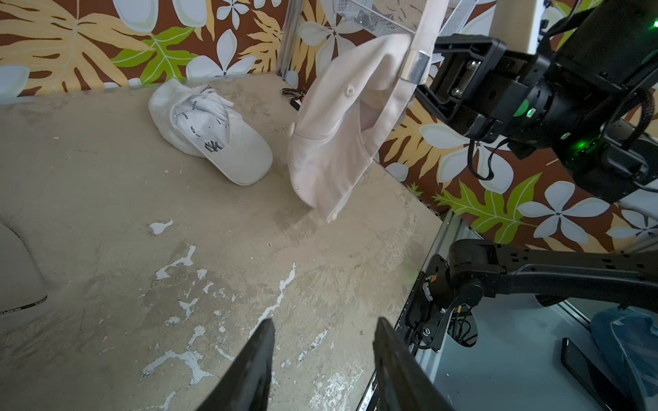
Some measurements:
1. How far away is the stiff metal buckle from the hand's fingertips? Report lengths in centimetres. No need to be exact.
Approximately 19 cm.
